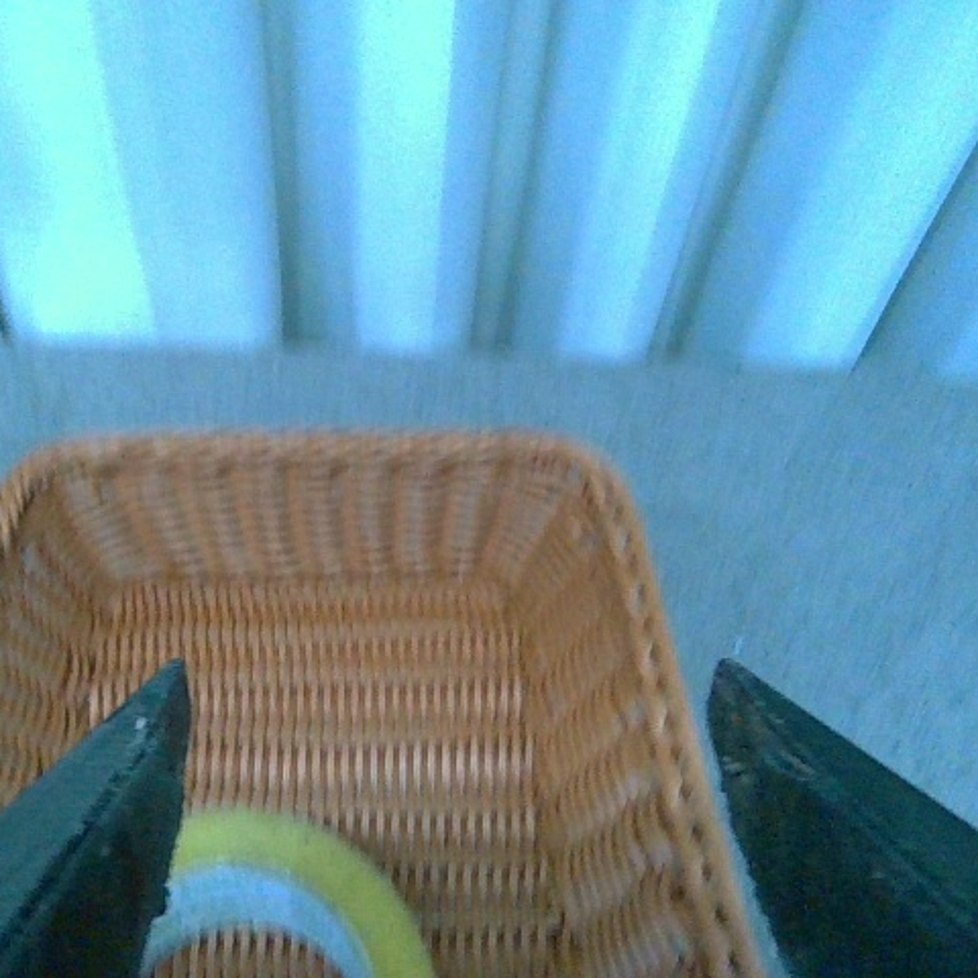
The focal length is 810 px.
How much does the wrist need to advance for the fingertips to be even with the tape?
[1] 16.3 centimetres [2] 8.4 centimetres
[2] 8.4 centimetres
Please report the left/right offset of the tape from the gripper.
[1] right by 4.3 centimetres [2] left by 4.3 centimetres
[2] left by 4.3 centimetres
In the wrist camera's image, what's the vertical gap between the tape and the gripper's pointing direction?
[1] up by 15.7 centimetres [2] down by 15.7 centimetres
[2] down by 15.7 centimetres
